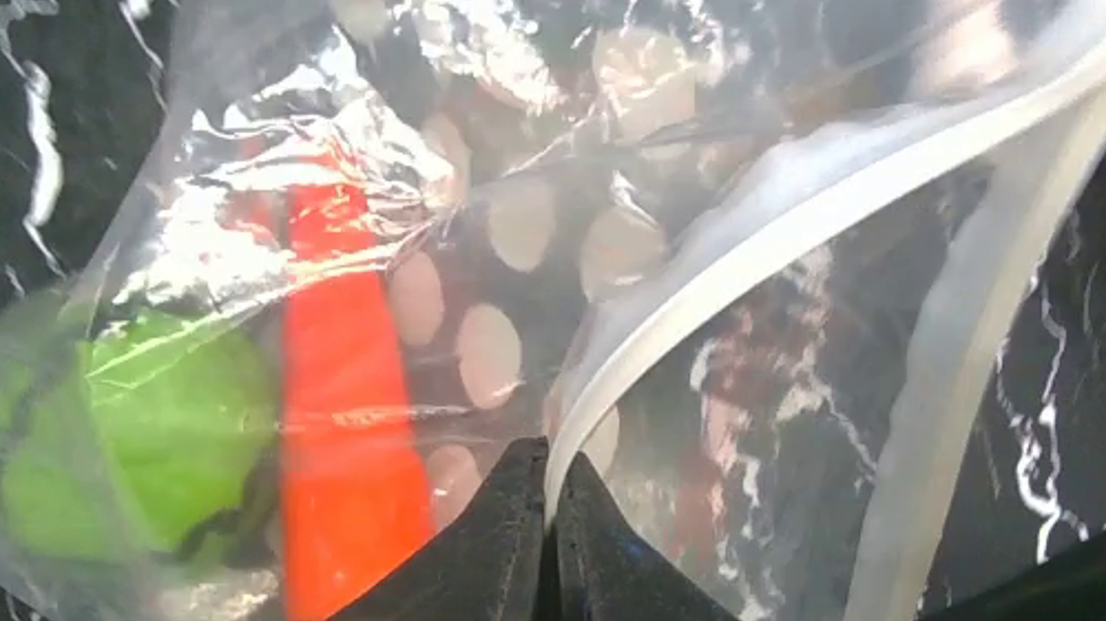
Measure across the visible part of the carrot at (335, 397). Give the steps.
Physical span ≈ 3.9 cm
Edges: (284, 400), (408, 395)
Span in pixels = sqrt((408 - 284)^2 + (400 - 395)^2) = 124 px
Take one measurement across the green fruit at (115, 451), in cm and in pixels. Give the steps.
Physical span ≈ 7.7 cm
Edges: (98, 560), (138, 315)
Span in pixels = sqrt((138 - 98)^2 + (560 - 315)^2) = 248 px
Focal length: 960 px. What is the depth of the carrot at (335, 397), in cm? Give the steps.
Depth = focal length * physical span / span in pixels = 960 * 3.9 / 124 = 30.2 cm
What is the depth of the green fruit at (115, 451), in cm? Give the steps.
Depth = focal length * physical span / span in pixels = 960 * 7.7 / 248 = 29.8 cm
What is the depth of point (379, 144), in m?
0.307
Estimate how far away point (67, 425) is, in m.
0.294
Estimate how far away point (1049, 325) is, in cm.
38.6
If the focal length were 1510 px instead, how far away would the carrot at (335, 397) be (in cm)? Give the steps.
Depth = focal length * physical span / span in pixels = 1510 * 3.9 / 124 = 47.5 cm
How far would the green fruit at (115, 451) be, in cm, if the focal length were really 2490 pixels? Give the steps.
Depth = focal length * physical span / span in pixels = 2490 * 7.7 / 248 = 77.3 cm
